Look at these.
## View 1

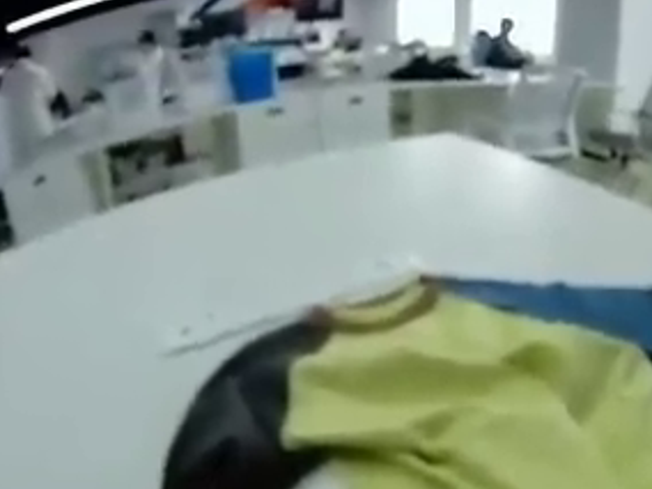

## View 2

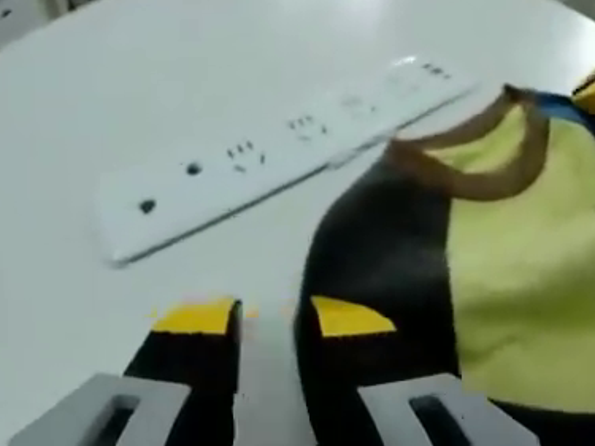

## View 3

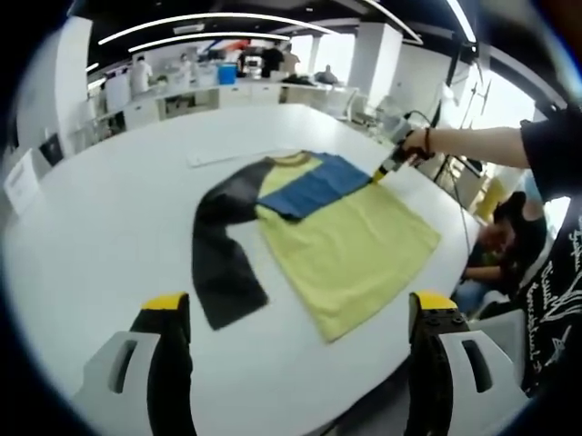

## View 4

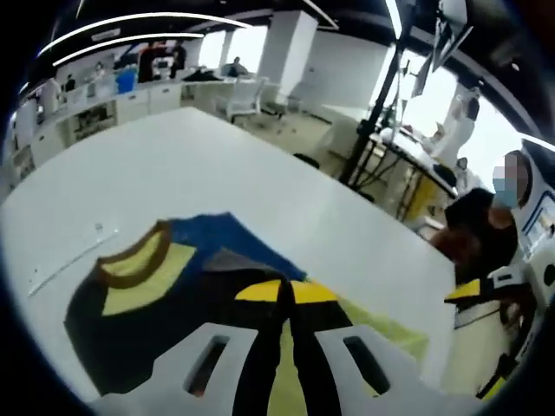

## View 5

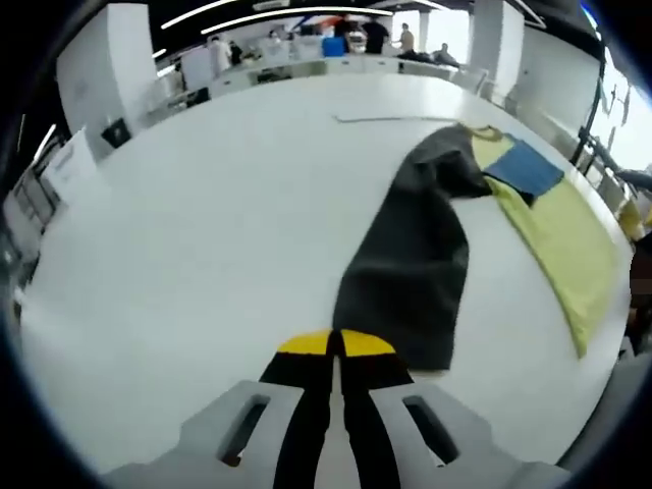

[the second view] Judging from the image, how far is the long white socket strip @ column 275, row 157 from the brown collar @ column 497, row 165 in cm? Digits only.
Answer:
13
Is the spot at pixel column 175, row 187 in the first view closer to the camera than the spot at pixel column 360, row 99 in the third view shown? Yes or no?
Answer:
No.
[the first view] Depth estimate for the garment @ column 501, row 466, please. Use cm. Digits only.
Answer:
25
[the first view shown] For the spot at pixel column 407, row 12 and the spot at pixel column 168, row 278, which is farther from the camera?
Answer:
spot at pixel column 407, row 12
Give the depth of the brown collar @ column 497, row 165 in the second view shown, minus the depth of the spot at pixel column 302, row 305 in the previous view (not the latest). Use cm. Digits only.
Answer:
9
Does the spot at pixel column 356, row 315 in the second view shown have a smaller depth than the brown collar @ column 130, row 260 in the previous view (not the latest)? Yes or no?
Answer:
Yes.
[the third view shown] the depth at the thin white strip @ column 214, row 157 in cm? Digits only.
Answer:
48
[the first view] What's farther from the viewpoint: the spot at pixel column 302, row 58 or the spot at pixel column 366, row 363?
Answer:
spot at pixel column 302, row 58
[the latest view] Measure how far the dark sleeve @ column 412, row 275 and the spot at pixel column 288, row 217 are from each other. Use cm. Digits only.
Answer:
12
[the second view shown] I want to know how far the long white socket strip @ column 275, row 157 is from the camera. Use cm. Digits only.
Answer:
19
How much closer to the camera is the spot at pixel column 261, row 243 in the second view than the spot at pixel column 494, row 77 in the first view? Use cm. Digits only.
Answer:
260
